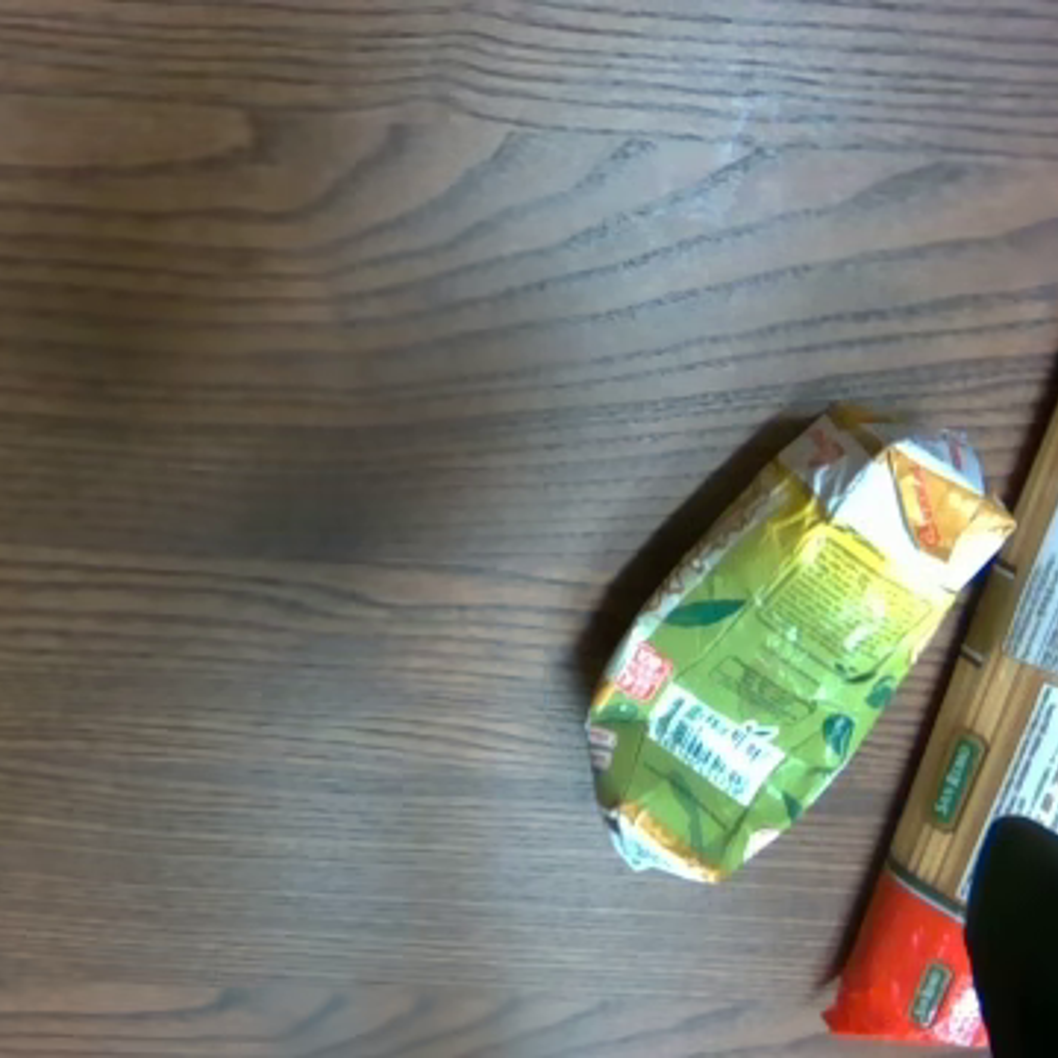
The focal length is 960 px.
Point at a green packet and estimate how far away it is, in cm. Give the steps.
Location: (786, 627)
Opposite edges: (686, 560), (877, 716)
Apparent size = √((877 - 686)² + (716 - 560)²) = 247 px
Actual size ≈ 6.6 cm
Distance = focal length · actual size / apparent size = 960 · 6.6 / 247 = 25.7 cm
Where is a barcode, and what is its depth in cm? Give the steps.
Location: (727, 750)
Opposite edges: (665, 702), (765, 774)
Apparent size = √((765 - 665)² + (774 - 702)²) = 123 px
Actual size ≈ 3.4 cm
Distance = focal length · actual size / apparent size = 960 · 3.4 / 123 = 26.5 cm
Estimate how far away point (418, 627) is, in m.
0.29
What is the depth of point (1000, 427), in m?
0.28
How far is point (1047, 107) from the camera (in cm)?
24.8
